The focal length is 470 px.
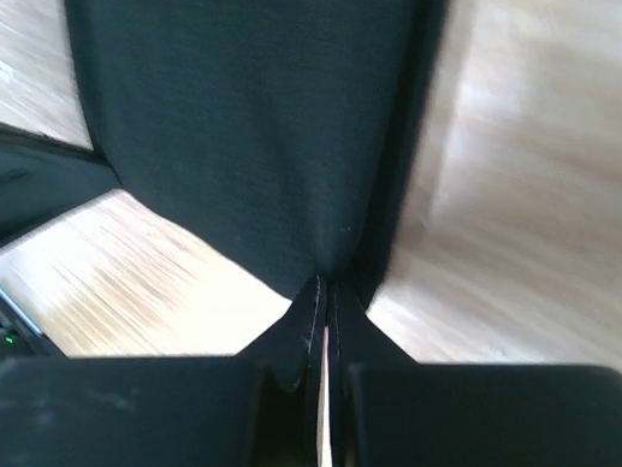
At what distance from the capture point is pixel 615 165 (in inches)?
3.98

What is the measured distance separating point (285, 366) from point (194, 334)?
198 mm

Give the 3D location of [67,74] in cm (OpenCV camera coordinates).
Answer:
(-12.9, -8.5, 25.4)

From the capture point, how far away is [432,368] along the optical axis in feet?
0.113

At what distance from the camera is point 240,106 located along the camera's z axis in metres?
0.162

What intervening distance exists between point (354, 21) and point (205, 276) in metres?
0.150

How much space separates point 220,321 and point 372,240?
0.390 ft

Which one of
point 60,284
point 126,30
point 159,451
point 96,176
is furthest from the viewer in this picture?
point 60,284

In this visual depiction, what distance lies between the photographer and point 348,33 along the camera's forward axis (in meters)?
0.125

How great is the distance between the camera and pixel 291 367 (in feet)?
0.254

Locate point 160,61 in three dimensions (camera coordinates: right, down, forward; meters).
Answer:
(-0.057, -0.065, 0.181)

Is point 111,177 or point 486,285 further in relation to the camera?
point 111,177

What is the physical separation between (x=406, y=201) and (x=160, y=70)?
0.358 ft

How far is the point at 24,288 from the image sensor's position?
1.508 ft

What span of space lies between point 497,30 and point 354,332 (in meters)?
0.077

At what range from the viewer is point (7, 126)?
208 mm

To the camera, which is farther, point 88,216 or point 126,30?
point 88,216

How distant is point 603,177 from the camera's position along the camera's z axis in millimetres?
103

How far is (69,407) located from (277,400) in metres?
0.017

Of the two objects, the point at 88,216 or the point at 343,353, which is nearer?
the point at 343,353

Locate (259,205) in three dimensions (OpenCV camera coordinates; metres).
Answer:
(-0.018, -0.010, 0.171)

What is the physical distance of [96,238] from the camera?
306 millimetres

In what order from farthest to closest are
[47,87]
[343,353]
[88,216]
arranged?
[88,216] → [47,87] → [343,353]
